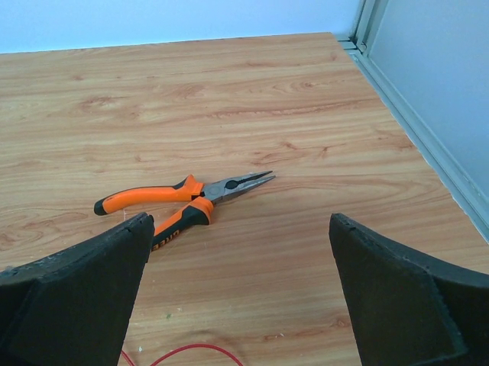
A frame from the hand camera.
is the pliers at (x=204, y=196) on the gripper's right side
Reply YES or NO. NO
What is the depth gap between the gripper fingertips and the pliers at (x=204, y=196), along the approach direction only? 76 mm
